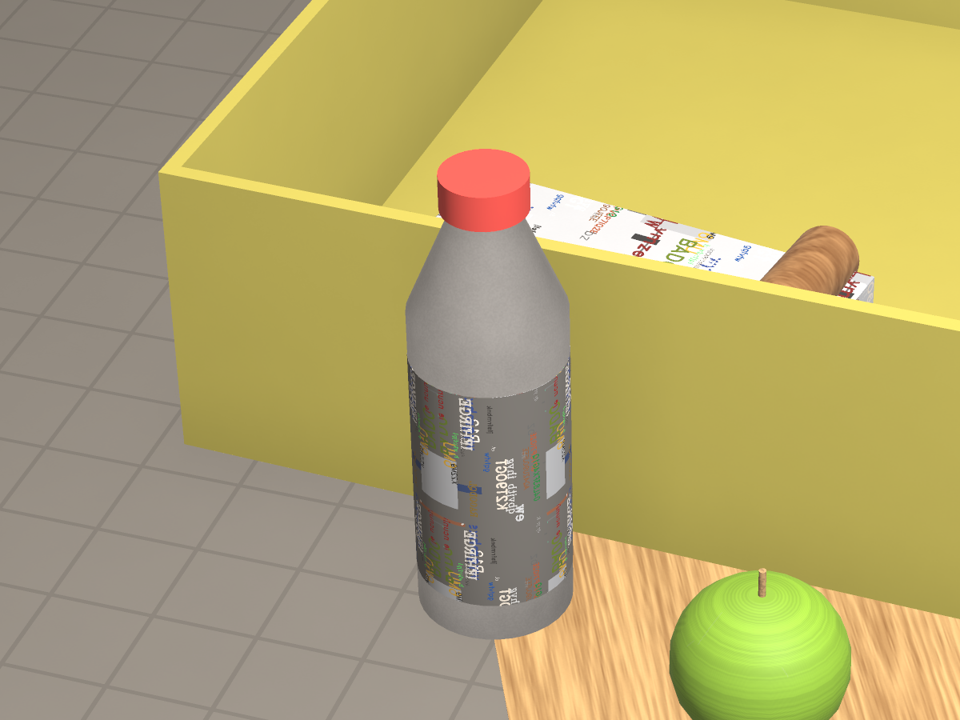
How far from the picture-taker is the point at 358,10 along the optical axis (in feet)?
4.308

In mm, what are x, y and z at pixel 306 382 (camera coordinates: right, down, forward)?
(-63, 8, 1212)

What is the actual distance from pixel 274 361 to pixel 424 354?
0.421ft

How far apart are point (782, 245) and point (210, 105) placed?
0.888 ft

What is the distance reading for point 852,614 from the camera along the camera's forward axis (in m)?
1.161

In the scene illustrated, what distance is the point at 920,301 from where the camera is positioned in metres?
1.313

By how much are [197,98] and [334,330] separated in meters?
0.296

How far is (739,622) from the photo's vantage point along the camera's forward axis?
3.531 feet

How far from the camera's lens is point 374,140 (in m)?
1.358

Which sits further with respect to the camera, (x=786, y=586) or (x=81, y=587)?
(x=81, y=587)

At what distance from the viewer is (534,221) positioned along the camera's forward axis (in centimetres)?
129.4

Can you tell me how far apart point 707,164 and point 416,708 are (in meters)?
0.357

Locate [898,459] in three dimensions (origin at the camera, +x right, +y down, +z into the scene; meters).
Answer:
(0.141, 0.034, 1.129)

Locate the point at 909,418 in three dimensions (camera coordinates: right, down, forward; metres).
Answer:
(0.144, 0.020, 1.118)

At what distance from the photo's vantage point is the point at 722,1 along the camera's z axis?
4.966 ft

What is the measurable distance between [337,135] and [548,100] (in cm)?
15.5

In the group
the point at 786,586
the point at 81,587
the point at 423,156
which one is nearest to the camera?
the point at 786,586

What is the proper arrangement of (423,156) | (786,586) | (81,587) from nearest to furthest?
1. (786,586)
2. (81,587)
3. (423,156)

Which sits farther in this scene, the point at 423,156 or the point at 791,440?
the point at 423,156

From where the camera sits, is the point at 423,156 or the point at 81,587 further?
the point at 423,156

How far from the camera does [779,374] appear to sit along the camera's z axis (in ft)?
3.703

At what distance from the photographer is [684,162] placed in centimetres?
140.1

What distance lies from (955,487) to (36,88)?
0.522m
